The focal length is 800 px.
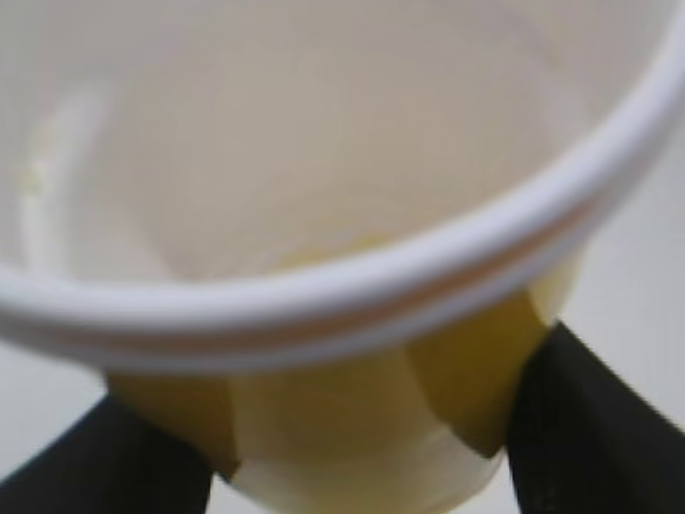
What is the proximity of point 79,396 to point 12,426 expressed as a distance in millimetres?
17

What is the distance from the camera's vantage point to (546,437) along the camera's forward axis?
103 mm

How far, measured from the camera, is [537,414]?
0.348 ft

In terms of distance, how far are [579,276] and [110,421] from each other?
0.509 ft

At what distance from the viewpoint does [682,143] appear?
262 millimetres

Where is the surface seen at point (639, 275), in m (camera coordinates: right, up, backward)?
(0.083, -0.005, -0.222)

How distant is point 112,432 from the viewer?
0.289ft

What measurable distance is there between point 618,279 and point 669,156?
0.060 meters

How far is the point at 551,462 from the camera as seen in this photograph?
0.102 m

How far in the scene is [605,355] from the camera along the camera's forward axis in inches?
8.02

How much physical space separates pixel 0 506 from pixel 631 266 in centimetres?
18.8

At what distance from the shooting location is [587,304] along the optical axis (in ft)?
0.708

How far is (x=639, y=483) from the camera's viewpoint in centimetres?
7.8

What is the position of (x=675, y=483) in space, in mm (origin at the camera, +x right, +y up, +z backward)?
(32, -22, -78)

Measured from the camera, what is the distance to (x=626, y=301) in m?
0.216

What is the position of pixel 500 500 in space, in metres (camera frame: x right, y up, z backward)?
(0.035, -0.053, -0.178)
